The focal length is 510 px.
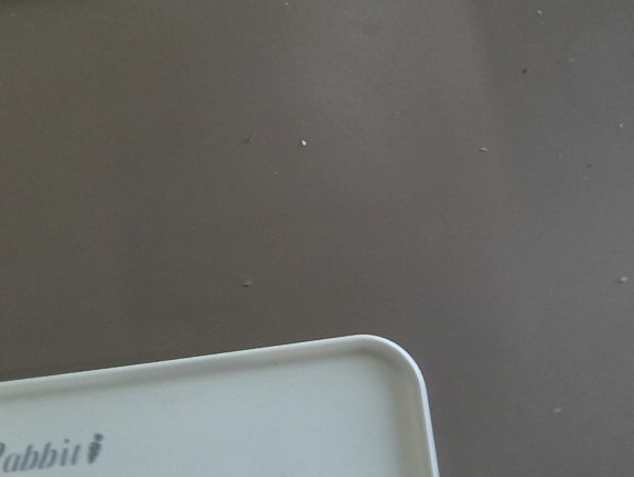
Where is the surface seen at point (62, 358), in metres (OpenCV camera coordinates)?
(-0.158, 0.074, 0.313)

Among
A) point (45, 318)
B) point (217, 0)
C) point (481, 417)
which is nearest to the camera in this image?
point (481, 417)

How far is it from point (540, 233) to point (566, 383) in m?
0.088

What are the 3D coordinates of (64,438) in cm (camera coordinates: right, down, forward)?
(-15.1, 12.0, 30.1)

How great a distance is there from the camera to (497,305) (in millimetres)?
306

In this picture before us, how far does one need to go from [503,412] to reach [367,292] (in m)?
0.103

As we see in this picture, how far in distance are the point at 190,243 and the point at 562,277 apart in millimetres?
229

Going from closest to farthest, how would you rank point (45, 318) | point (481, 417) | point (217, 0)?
point (481, 417)
point (45, 318)
point (217, 0)

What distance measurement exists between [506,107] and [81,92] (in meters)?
0.285

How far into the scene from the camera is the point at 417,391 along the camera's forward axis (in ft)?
0.957

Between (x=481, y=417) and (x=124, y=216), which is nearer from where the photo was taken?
(x=481, y=417)

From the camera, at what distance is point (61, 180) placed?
337 mm

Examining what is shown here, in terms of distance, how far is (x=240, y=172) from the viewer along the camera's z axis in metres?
0.331

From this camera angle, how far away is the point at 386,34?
345 millimetres

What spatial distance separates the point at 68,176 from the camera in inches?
13.28

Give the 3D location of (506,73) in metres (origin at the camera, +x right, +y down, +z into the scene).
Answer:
(0.123, -0.107, 0.335)

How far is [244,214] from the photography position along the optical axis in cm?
32.5

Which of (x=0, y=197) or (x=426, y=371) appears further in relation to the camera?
(x=0, y=197)

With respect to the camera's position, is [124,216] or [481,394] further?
[124,216]

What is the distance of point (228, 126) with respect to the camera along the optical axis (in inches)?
13.30

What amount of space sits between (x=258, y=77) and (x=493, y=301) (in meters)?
0.209

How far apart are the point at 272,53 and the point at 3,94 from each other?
0.191m

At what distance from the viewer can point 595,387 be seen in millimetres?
293
